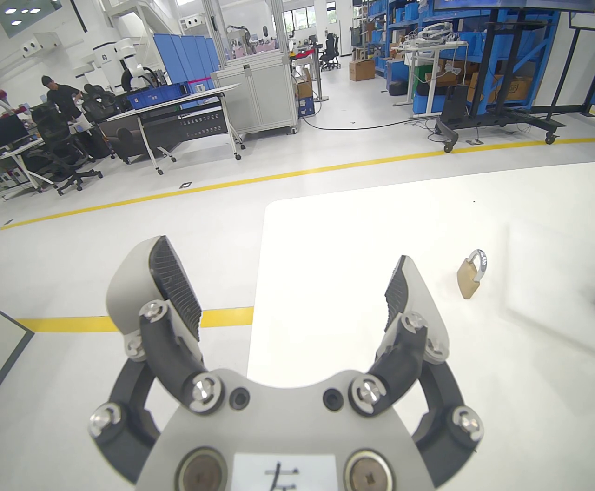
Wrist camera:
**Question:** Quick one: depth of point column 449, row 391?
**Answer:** It's roughly 7.0 centimetres from the lens.

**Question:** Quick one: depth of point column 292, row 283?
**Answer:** It's roughly 34.6 centimetres from the lens.

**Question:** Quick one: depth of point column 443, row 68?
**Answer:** It's roughly 229.2 centimetres from the lens.

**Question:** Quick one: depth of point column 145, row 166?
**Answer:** It's roughly 299.5 centimetres from the lens.

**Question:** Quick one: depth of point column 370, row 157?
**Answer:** It's roughly 201.1 centimetres from the lens.

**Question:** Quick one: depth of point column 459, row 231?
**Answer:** It's roughly 36.4 centimetres from the lens.

